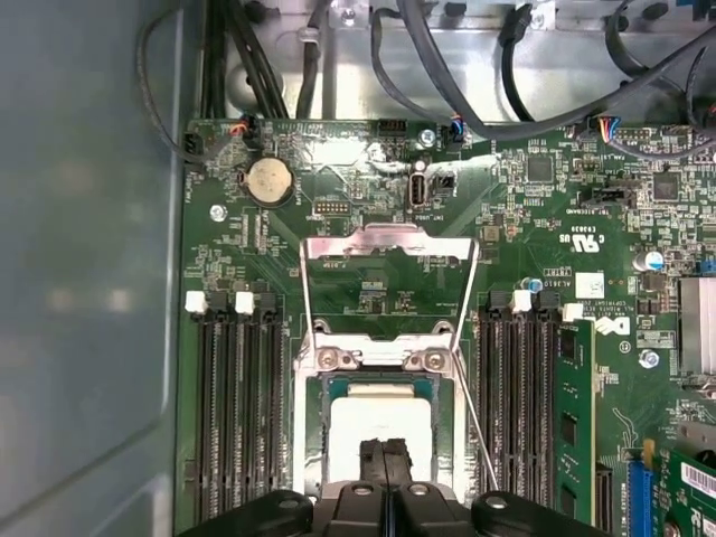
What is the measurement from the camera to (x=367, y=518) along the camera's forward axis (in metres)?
0.093

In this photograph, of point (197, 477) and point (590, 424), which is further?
point (197, 477)

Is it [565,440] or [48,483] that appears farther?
[565,440]

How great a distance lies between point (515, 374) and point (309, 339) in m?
0.091

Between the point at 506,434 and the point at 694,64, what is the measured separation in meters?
0.184

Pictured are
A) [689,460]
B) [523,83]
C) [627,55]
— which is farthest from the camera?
[523,83]

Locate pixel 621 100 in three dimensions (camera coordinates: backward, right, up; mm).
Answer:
(-191, 116, 75)

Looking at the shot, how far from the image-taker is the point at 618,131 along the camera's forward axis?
202 millimetres

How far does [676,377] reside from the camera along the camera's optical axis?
0.197 meters

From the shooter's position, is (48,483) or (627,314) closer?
(48,483)

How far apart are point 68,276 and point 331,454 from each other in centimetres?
12.2

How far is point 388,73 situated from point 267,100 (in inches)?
2.38

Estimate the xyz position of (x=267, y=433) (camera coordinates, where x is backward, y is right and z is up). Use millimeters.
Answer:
(-194, -38, -70)

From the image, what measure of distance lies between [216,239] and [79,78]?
0.286ft

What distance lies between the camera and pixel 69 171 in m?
0.121

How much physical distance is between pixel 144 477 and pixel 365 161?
0.160 meters

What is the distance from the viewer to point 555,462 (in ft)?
0.627

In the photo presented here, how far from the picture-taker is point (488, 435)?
194 millimetres

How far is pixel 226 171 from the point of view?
0.664 feet

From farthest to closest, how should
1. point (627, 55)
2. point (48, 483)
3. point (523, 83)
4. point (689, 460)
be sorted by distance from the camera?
point (523, 83), point (627, 55), point (689, 460), point (48, 483)

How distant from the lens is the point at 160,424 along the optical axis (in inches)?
7.27

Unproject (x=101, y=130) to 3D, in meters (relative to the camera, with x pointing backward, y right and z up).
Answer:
(-0.137, -0.079, 0.045)

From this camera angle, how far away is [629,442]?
196 mm
